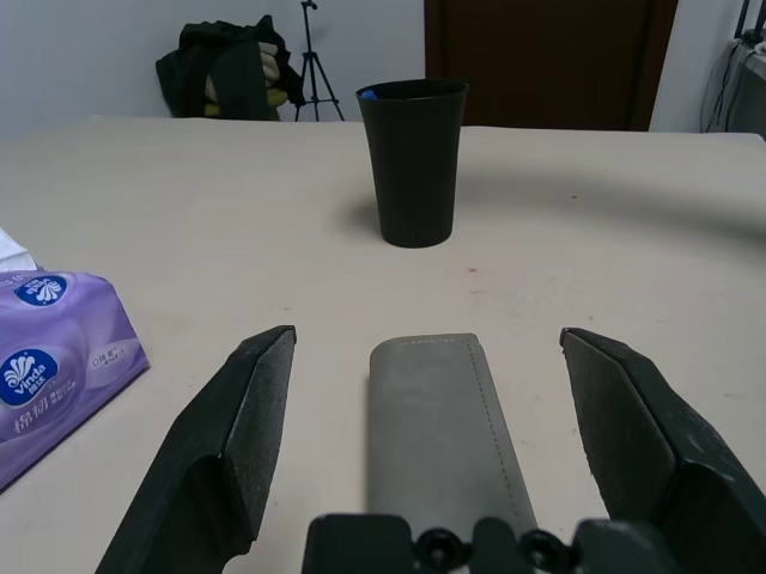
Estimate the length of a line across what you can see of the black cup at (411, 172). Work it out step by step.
Actual span ~ 13.5 cm
Edges: (411, 80), (411, 248)
Span in the image = 248 - 80 = 168 px
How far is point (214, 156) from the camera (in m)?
0.669
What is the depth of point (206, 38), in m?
1.620
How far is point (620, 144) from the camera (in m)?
0.575
